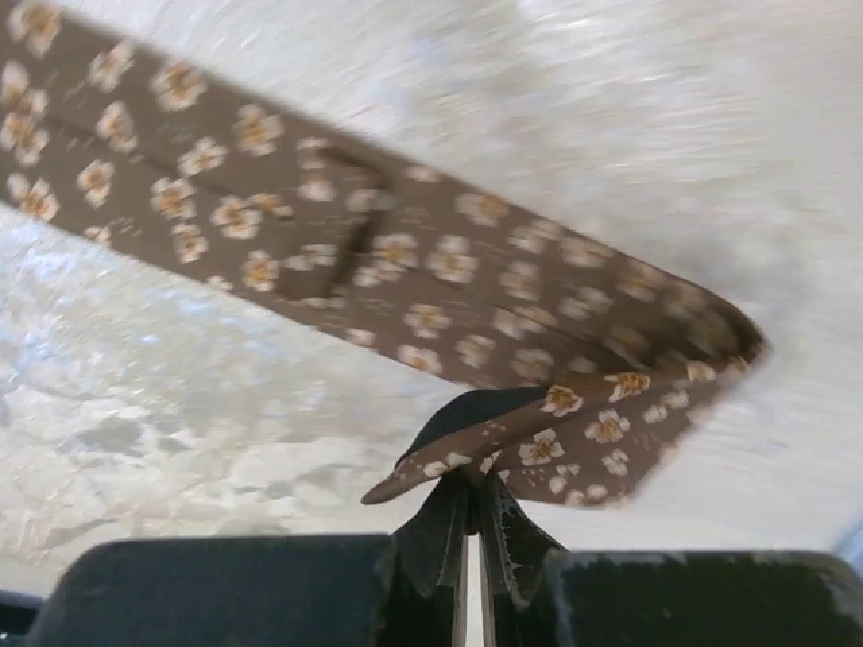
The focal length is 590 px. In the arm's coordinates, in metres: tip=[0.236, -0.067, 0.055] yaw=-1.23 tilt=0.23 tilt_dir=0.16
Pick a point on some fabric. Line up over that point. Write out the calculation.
Fabric: at (74, 124)
Going straight down, the gripper lands at: (468, 373)
Error right in the image ~ -0.098 m
Error up in the image ~ 0.076 m
Image right, in the arm's axes = (cos(yaw), sin(yaw)) = (cos(-1.23), sin(-1.23)) = (0.334, -0.942)
Image up, in the arm's axes = (-sin(yaw), cos(yaw)) = (0.942, 0.334)
Move = error right * image right + error up * image up = -0.098 * (0.334, -0.942) + 0.076 * (0.942, 0.334) = (0.039, 0.118) m
Goal = tip + move = (0.236, -0.067) + (0.039, 0.118) = (0.275, 0.051) m
Length of the move = sqrt(0.039**2 + 0.118**2) = 0.124 m
Lined up before the move (within 0.02 m)? 0.124 >= 0.02, so no
